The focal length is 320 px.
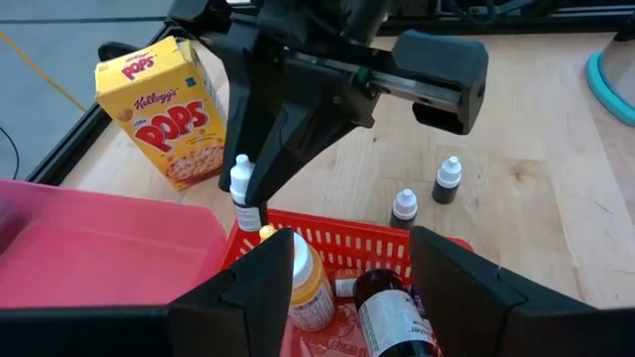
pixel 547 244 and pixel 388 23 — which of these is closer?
pixel 547 244

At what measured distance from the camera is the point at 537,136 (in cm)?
29.3

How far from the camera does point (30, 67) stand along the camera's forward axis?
2.32 metres

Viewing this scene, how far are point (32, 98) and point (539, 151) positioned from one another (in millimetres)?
2799

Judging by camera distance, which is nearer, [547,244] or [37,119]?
[547,244]

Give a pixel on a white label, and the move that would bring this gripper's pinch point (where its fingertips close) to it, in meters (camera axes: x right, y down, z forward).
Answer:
(392, 317), offset (0.029, 0.055, 0.065)

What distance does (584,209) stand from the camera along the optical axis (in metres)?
0.25

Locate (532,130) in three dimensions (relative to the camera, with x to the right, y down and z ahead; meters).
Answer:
(0.199, -0.048, 0.299)

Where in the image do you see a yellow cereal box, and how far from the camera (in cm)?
(169, 109), 25.0 cm

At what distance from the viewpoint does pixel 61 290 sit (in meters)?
0.27

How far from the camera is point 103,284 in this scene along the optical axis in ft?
0.88

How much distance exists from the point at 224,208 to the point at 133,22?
298.2cm

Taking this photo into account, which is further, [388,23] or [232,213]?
[388,23]

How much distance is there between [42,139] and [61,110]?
0.24 metres

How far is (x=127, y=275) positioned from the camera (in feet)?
0.89

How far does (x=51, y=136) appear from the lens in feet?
5.94

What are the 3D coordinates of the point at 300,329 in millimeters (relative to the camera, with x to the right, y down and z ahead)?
(-14, 103, 222)

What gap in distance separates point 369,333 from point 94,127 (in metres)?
0.40

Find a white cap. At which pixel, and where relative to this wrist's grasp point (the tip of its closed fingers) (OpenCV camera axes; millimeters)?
(302, 257), offset (-19, 17, 44)

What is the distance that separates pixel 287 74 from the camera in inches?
6.08
